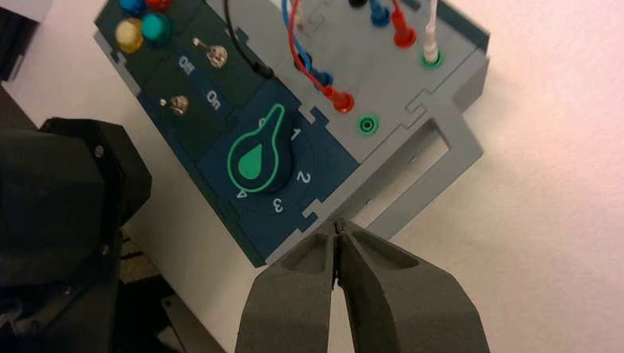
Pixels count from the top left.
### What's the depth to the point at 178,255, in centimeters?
40.0 cm

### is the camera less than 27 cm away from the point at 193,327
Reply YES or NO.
NO

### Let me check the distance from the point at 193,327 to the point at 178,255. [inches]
5.7 in

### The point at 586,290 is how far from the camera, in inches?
9.8 in

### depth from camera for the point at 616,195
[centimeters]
24.6 cm

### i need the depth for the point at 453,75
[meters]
0.212 m

